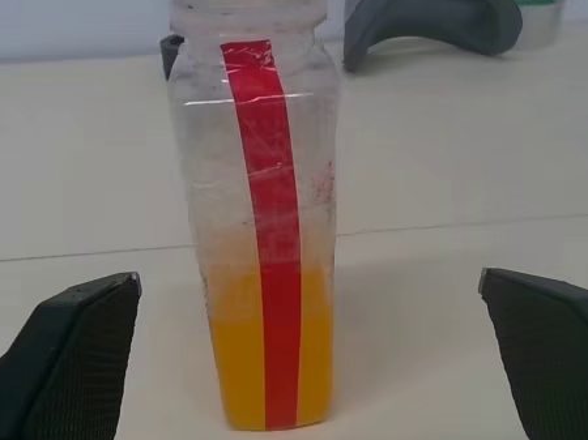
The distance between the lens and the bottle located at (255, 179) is 137 mm.
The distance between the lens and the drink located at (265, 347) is 165 mm.
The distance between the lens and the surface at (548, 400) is 81 mm.
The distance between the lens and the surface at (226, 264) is 150 mm.
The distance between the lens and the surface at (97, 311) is 78 mm.
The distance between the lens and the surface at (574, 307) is 76 mm.
